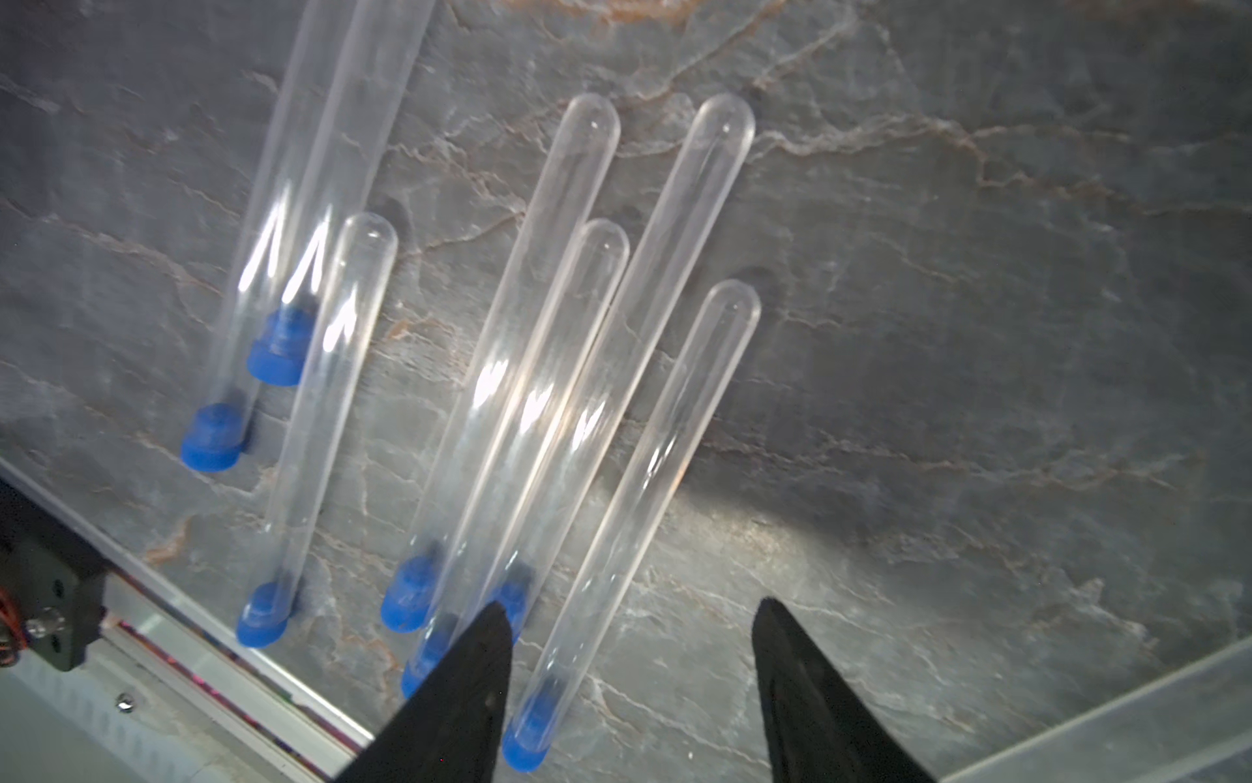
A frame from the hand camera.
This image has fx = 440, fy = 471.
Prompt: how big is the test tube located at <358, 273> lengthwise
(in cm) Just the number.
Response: 15.6

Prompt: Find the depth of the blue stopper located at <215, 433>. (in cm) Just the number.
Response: 14.8

